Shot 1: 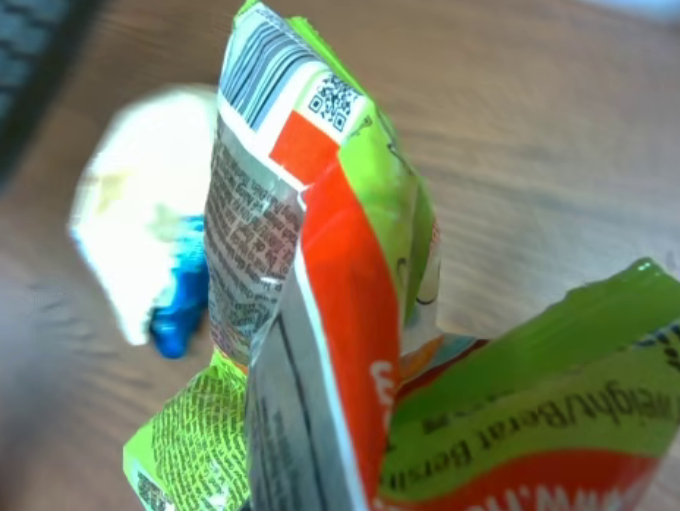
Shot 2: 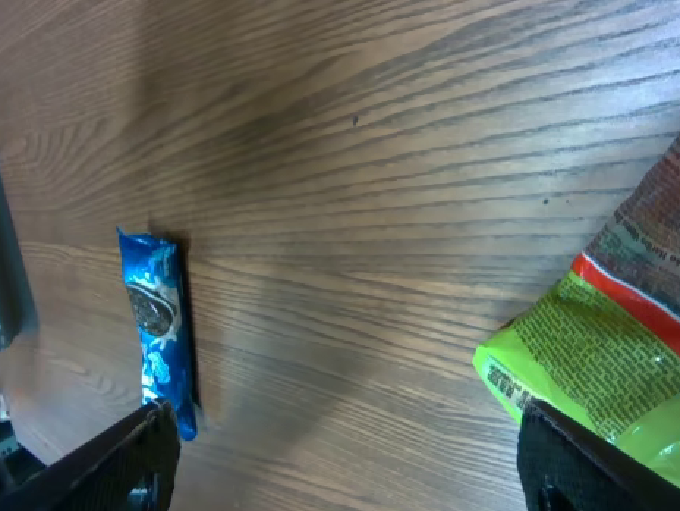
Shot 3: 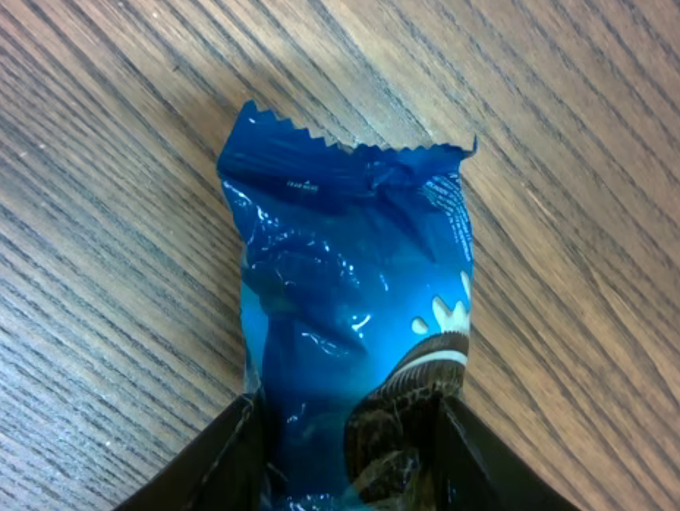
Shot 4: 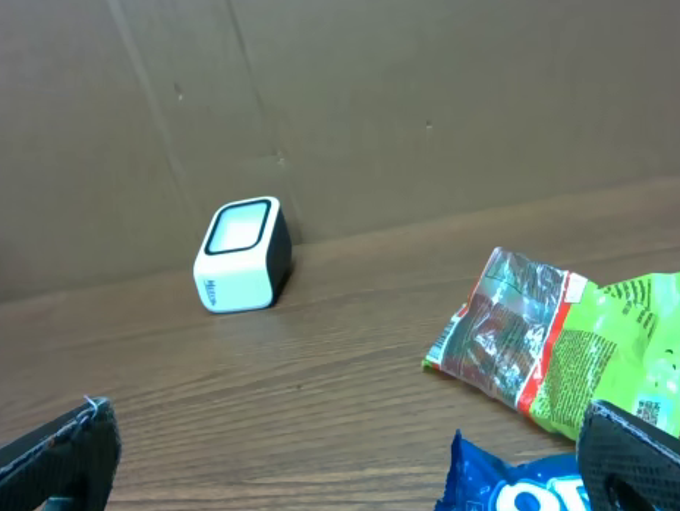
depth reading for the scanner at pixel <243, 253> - 51.6 cm
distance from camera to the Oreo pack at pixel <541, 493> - 22.2 cm
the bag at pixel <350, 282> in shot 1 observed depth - 6.7 cm
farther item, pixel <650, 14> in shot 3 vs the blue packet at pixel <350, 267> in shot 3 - Pixel <650, 14> in shot 3
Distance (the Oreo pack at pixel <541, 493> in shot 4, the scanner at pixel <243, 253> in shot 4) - 37.3 cm
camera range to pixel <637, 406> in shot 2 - 15.6 cm
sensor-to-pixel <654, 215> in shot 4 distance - 48.4 cm
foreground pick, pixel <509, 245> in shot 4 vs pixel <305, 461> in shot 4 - Pixel <305, 461> in shot 4
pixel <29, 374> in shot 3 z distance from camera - 11.0 cm
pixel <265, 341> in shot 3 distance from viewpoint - 8.9 cm
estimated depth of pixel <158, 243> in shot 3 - 11.0 cm
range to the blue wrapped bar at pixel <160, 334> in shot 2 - 38.5 cm
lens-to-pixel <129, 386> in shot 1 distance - 39.6 cm
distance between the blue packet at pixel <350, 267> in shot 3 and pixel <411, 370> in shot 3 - 2.2 cm
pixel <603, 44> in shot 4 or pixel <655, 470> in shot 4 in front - Pixel <655, 470> in shot 4
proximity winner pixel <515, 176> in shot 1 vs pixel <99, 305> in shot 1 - Pixel <515, 176> in shot 1
